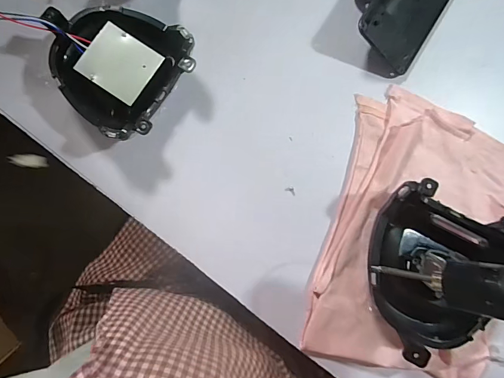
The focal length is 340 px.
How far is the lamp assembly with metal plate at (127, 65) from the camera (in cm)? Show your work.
Edge pixels: (48, 67), (195, 67)
True size ≈ 15.8 cm
Size in pixels = 195 - 48 = 147 px
Depth = focal length * true size / size in pixels = 340 * 15.8 / 147 = 36.5 cm
